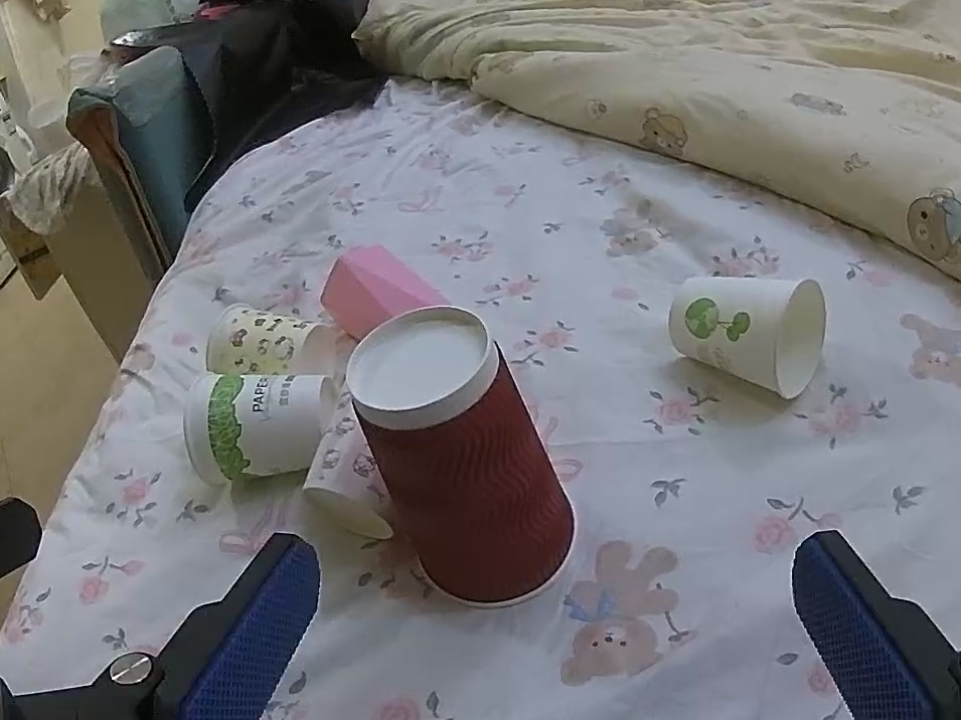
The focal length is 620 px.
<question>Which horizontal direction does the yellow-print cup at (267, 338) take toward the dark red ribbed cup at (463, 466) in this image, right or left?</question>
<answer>right</answer>
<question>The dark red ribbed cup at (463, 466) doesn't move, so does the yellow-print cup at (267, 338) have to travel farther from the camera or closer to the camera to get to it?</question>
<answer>closer</answer>
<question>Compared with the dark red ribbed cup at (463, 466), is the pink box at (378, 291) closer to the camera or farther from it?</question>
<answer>farther</answer>
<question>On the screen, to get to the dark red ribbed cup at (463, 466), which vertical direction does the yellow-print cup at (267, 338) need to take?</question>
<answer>down</answer>
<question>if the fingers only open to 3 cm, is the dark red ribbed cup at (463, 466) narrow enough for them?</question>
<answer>no</answer>
